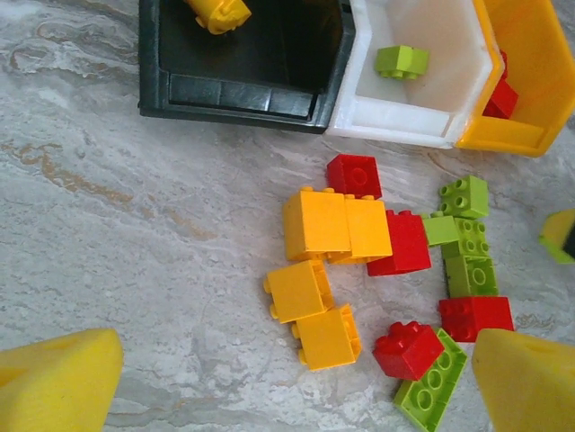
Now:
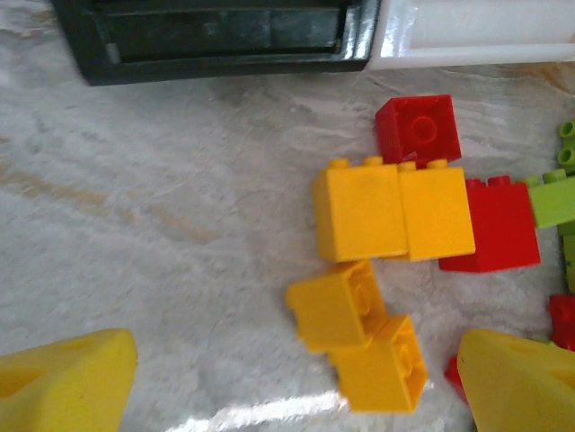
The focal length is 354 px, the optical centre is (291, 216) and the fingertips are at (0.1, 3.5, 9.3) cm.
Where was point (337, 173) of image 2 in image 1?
[306, 193]
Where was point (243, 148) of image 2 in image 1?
[236, 176]
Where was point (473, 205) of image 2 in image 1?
[390, 226]
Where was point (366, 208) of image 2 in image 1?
[324, 219]
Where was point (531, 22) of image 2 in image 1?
[419, 120]
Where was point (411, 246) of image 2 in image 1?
[352, 247]
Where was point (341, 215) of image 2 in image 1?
[309, 221]
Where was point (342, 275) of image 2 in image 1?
[309, 262]
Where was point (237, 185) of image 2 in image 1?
[231, 201]
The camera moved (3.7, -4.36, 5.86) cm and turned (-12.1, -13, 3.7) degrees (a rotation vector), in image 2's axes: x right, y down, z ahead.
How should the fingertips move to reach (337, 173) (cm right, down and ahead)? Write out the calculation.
In image 1: (306, 193)
Lens distortion: small
With the camera's turn undone = (306, 193) rotated by (12.1, 13, -3.7) degrees = (387, 109)
Disparity in y = 109 − 173 = -64 px
Pixels from centre = 109 − 216 = -107 px
Depth = (focal length × move down − pixels from centre × move ahead) / disparity = (354 × (-4.36) − (-107) × 5.86) / (-64) = (-1543.44 − (-627.02)) / (-64) = -916.42 / (-64) = 14.3 cm
Right of the camera = (x − centre x) × depth / focal length = (337 − 291) × 14.3 / 354 = 1.9 cm
Down from the camera = (y − centre y) × depth / focal length = (173 − 216) × 14.3 / 354 = -1.7 cm
Offset = (right, down, depth) − fingertips = (1.9, -1.7, 14.3) − (0.1, 3.5, 9.3) = (1.8, -5.2, 5.0) cm
Between the fingers? no
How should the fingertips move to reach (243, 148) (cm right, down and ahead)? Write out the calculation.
In image 1: (236, 176)
Lens distortion: small
With the camera's turn undone = (236, 176) rotated by (12.1, 13, -3.7) degrees = (311, 99)
Disparity in x = 311 − 243 = 68 px
Pixels from centre = 311 − 291 = 20 px
Depth = (focal length × move right − pixels from centre × move ahead) / disparity = (354 × 3.7 − 20 × 5.86) / 68 = (1309.8 − 117.2) / 68 = 1192.6 / 68 = 17.5 cm
Right of the camera = (x − centre x) × depth / focal length = (243 − 291) × 17.5 / 354 = -2.4 cm
Down from the camera = (y − centre y) × depth / focal length = (148 − 216) × 17.5 / 354 = -3.4 cm
Offset = (right, down, depth) − fingertips = (-2.4, -3.4, 17.5) − (0.1, 3.5, 9.3) = (-2.5, -6.9, 8.2) cm
Between the fingers? no
